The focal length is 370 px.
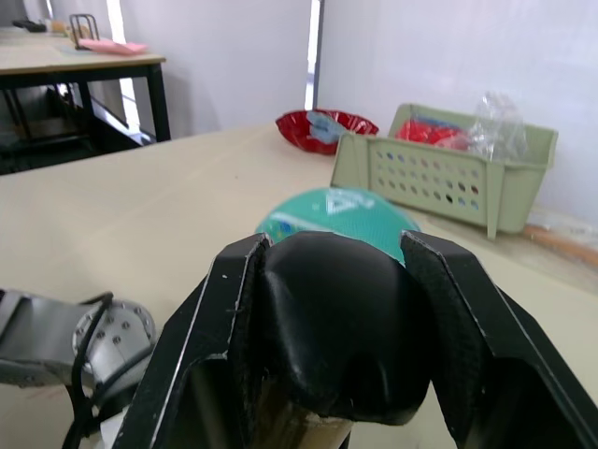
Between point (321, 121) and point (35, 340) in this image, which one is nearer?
point (35, 340)

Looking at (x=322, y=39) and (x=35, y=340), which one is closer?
(x=35, y=340)

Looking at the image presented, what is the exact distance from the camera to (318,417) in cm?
6.6

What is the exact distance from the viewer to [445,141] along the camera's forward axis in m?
0.575

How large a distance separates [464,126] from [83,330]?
690 mm

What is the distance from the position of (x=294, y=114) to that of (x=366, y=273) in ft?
2.828

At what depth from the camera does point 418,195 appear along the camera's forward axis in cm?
57.9

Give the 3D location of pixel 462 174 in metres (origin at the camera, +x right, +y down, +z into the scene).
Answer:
(0.237, -0.069, 0.532)

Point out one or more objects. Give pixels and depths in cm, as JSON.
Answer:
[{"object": "black T-handle", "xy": [341, 326], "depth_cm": 6.5}]

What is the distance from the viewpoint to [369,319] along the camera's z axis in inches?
2.63

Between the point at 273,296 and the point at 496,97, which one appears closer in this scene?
the point at 273,296

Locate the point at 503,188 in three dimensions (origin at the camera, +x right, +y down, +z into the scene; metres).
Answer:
(0.282, -0.047, 0.505)

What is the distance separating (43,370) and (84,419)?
48mm

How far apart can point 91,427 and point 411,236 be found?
0.855 feet

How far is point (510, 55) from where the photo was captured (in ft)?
2.257

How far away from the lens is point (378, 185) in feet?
1.990

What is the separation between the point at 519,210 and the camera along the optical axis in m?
0.511

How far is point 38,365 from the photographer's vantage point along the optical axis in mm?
248
